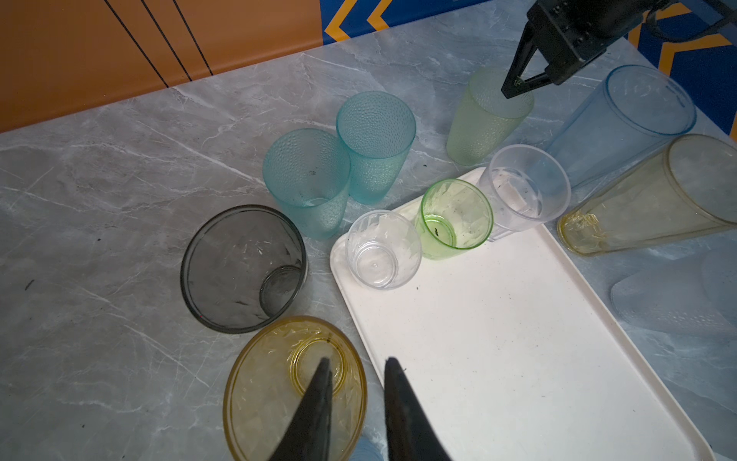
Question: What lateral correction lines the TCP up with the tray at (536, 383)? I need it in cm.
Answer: My estimate is 19.6 cm right.

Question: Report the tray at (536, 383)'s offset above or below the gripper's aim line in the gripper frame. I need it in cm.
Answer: 18.4 cm down in the tool frame.

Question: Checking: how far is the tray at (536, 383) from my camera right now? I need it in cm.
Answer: 28.3 cm from the camera.

